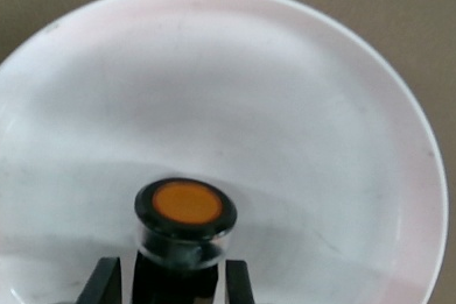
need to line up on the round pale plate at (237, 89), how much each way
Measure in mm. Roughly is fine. Right 23 mm and up 72 mm
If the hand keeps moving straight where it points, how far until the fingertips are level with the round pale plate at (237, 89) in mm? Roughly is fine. Roughly 9 mm
